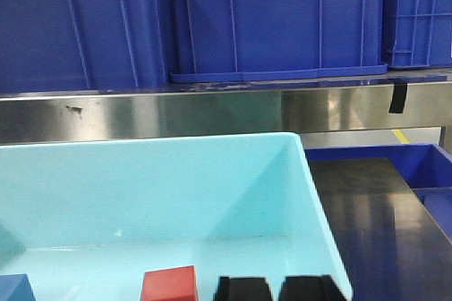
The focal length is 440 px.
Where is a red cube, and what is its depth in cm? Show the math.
Pixel: (168, 291)
Opposite edges: (141, 293), (196, 289)
Size in the image = √((196 - 141)² + (293 - 289)²) = 55 px
Actual size ≈ 3.5 cm
Depth = focal length · actual size / size in the image = 440 · 3.5 / 55 = 28.0 cm
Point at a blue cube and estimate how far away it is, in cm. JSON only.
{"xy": [10, 299], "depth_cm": 29.0}
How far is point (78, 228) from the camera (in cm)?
40.0
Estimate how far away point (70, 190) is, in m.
0.38
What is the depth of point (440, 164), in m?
1.26
